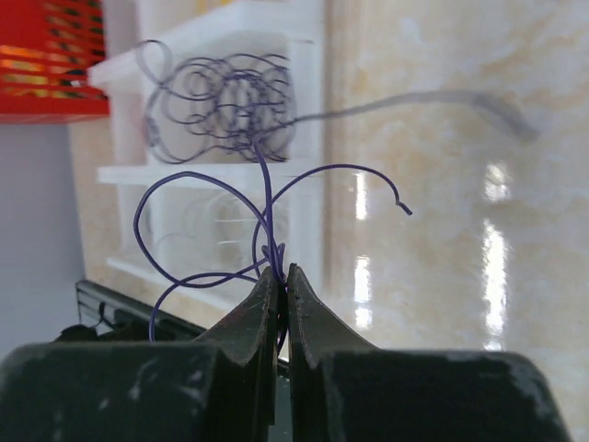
the spot at pixel <424, 42> camera distance: 26.0 cm
est. distance the spot at pixel <575, 108> to the spot at pixel <437, 97>: 8.3 cm
measured depth of the spot at pixel <437, 97>: 25.9 cm
the spot at pixel <374, 65> distance from viewpoint: 28.7 cm
the spot at pixel <568, 289>-to-spot at pixel <412, 292> depth gap: 6.8 cm
